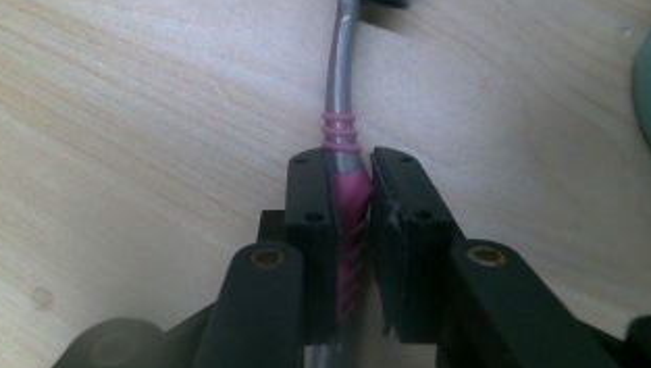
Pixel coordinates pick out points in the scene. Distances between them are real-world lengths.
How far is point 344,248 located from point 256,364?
0.043 m

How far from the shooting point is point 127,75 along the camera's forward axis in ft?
0.384

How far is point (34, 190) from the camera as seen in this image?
11.8 centimetres

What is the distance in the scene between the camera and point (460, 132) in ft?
0.372

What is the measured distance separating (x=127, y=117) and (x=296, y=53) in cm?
4.8

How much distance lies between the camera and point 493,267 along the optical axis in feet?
0.229

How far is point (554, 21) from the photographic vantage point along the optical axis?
0.112m

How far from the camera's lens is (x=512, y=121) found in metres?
0.113

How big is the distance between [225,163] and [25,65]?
62mm

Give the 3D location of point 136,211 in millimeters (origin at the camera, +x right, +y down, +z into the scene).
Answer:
(-50, 7, 117)

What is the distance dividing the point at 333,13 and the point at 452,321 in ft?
0.259

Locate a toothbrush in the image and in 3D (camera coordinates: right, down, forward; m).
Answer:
[346,67], at (0.005, -0.028, 0.107)

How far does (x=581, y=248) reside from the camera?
112mm

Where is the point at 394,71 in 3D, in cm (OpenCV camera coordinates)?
(1.7, -2.9, 11.4)

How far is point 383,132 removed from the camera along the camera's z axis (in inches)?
4.45
